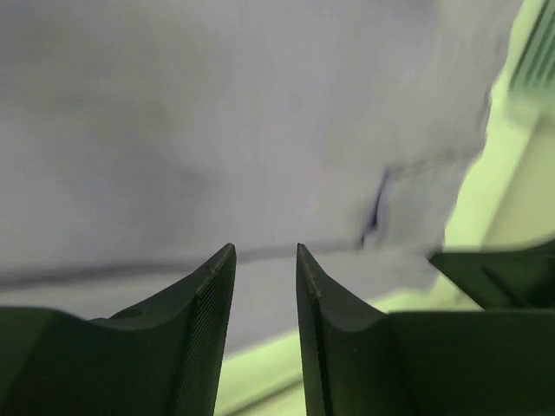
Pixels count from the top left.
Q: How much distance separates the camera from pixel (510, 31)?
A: 43.1 cm, roughly.
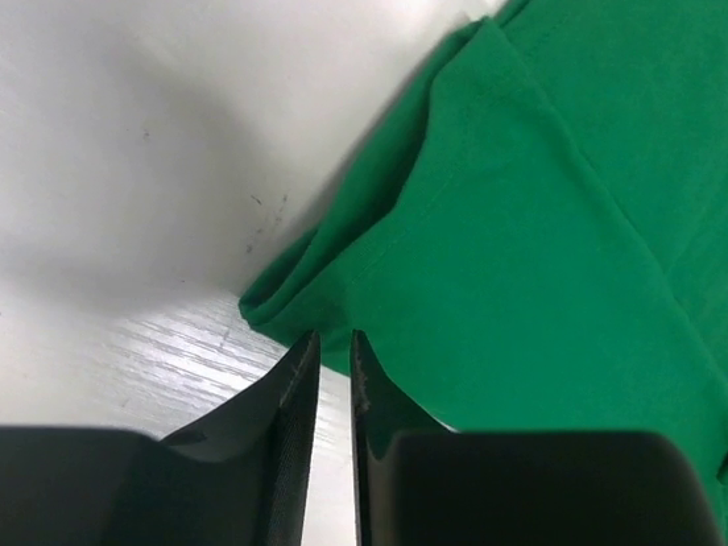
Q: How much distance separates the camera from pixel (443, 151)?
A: 15.7 cm, roughly.
